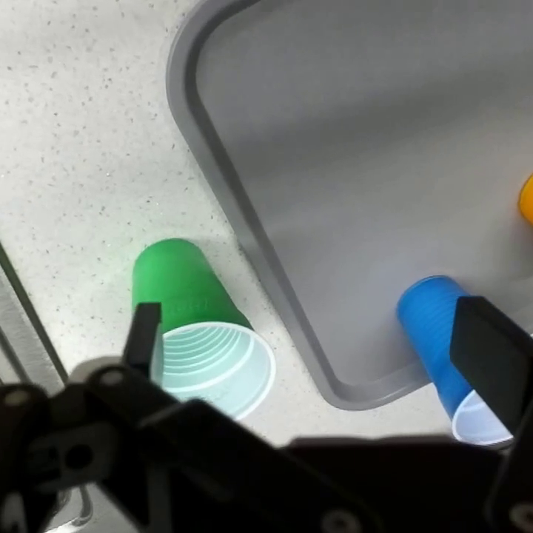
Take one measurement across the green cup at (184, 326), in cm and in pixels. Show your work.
True span ~ 13.1 cm
Edges: (137, 259), (246, 414)
Apparent span = sqrt((246 - 137)**2 + (414 - 259)**2) = 189 px
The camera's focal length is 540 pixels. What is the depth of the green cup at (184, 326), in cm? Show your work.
Distance from the camera = focal length * true span / apparent span = 540 * 13.1 / 189 = 37.4 cm
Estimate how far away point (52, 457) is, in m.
0.10
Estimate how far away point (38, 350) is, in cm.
42.3
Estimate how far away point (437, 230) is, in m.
0.44
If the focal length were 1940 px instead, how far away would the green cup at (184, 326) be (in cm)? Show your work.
Distance from the camera = focal length * true span / apparent span = 1940 * 13.1 / 189 = 134.5 cm
